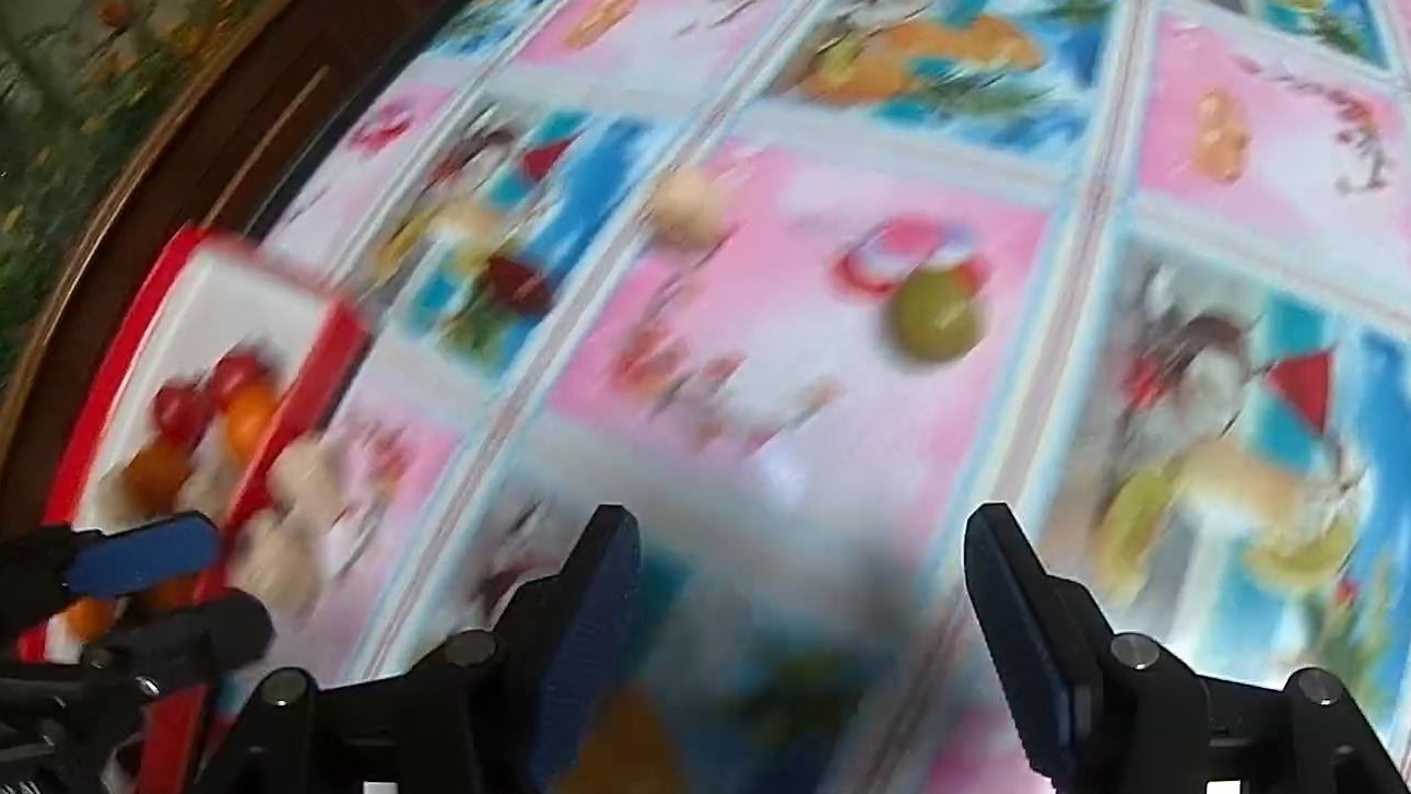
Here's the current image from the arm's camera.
Q1. Which one is less deep in the scene, the green fruit seen at (936,317) or the red tomato seen at (237,366)?
A1. green fruit

Q2. is the green fruit seen at (936,317) thinner than 1 cm across
A2. Nope

